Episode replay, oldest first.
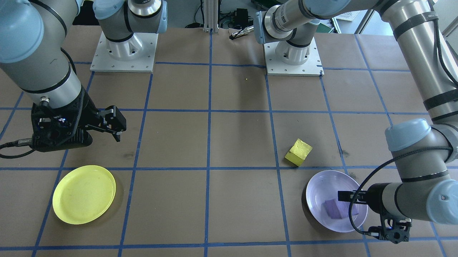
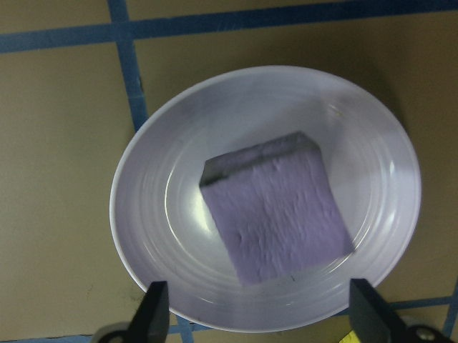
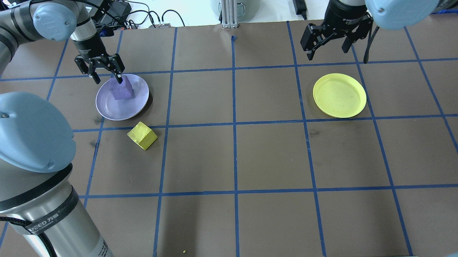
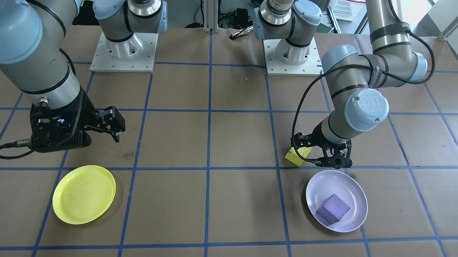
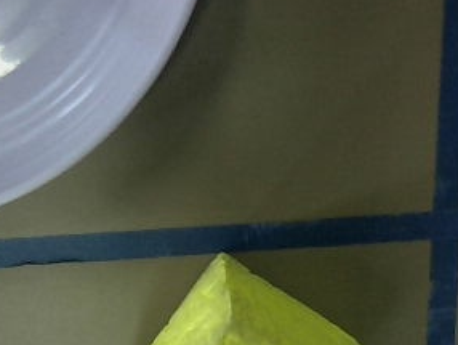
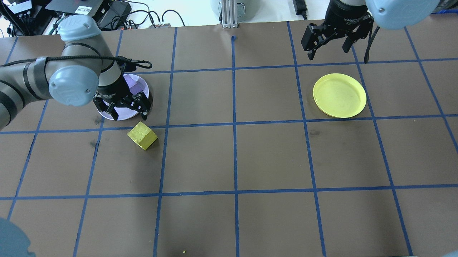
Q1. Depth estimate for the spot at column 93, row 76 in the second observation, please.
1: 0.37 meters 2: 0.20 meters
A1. 2: 0.20 meters

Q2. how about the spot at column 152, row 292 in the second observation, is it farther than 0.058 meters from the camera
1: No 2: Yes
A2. 2: Yes

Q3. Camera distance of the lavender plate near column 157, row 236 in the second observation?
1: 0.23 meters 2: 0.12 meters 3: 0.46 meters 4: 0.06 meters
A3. 1: 0.23 meters

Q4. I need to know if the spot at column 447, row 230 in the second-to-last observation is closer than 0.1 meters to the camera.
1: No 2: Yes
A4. 1: No

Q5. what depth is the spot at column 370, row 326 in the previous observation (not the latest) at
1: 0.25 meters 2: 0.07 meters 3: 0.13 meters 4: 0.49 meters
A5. 1: 0.25 meters

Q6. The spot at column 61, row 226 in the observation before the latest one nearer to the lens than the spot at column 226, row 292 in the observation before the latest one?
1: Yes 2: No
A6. 2: No

